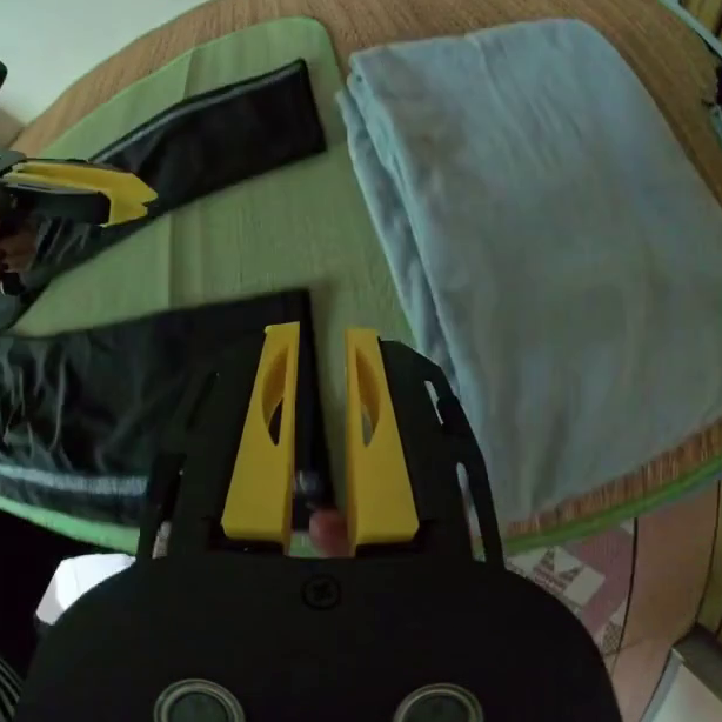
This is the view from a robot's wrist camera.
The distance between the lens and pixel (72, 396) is 11 inches.
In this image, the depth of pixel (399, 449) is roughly 3 inches.
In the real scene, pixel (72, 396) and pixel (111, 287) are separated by 5 inches, point to point.
